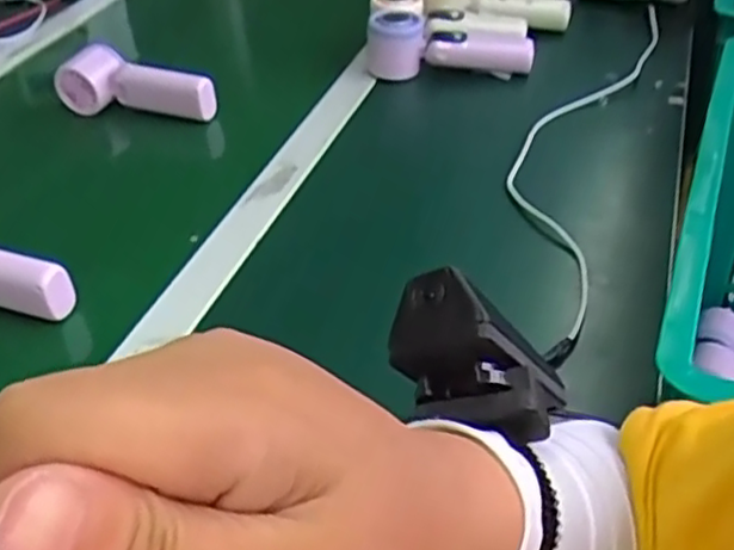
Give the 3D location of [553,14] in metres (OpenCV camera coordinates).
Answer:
(0.211, -0.295, 0.905)

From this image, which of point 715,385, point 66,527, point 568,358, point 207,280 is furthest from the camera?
point 207,280

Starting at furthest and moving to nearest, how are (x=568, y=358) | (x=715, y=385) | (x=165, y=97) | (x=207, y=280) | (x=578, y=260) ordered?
(x=165, y=97) → (x=207, y=280) → (x=578, y=260) → (x=568, y=358) → (x=715, y=385)

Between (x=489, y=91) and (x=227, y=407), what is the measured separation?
755 mm

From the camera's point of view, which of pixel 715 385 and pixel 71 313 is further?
pixel 71 313

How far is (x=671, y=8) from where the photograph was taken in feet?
2.919

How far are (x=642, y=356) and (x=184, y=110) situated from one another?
51.5cm

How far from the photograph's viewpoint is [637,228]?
0.633m

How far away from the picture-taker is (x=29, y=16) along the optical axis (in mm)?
1081

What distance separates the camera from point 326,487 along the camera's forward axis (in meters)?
0.139

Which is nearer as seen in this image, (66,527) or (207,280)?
(66,527)

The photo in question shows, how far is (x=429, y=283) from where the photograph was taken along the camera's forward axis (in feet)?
0.797

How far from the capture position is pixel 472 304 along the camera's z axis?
0.228 meters

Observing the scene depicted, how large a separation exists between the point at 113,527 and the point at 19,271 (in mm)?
475

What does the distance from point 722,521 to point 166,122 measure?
0.697 m

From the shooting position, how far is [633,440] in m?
0.307

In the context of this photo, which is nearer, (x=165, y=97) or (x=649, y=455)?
(x=649, y=455)

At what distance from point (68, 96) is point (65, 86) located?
1.3cm

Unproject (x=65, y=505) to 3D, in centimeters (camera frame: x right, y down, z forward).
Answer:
(-4.5, 3.4, 11.8)

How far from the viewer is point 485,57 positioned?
0.806 m

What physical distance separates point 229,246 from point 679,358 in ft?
1.276

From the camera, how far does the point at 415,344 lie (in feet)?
0.762

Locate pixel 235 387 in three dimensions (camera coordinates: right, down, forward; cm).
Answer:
(-2.3, 1.9, 13.8)
